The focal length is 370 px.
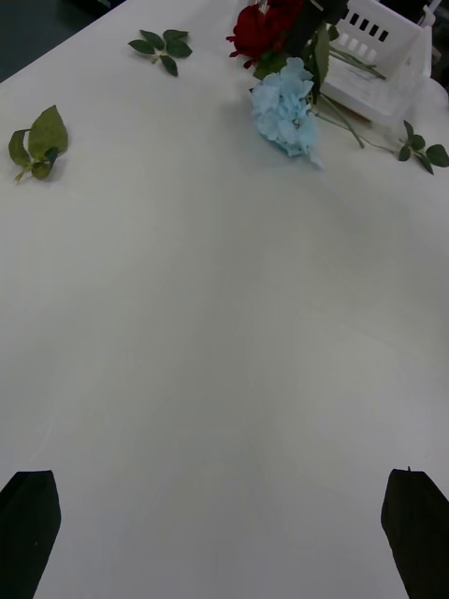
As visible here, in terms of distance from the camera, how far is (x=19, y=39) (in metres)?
1.67

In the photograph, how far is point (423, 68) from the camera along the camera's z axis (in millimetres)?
672

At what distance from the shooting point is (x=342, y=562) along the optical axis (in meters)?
0.33

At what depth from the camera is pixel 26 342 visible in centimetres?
33.6

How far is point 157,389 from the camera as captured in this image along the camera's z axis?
0.35m

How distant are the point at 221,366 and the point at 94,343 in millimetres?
129

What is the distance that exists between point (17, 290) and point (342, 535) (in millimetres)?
389

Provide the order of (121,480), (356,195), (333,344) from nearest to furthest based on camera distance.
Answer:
(121,480), (333,344), (356,195)

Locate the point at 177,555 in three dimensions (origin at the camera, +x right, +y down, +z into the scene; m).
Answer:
(-0.036, 0.206, 0.293)

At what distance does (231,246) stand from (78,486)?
307 millimetres

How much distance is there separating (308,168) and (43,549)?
0.61 meters

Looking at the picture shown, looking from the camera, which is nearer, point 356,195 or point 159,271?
point 159,271

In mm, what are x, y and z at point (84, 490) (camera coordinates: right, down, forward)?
(-112, 155, 295)

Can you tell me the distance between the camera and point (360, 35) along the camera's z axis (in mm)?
825

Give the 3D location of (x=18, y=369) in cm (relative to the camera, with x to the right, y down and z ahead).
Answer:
(-18.1, 6.2, 32.3)

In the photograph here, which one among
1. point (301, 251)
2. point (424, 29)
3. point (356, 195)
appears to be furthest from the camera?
point (424, 29)

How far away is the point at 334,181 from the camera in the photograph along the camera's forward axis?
60.6 cm

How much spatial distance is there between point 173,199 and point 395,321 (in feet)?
1.10

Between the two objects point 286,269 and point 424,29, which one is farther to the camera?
point 424,29

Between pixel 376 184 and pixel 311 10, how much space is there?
28.4 centimetres

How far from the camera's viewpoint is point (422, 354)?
480mm

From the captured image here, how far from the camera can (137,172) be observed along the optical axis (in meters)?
0.48
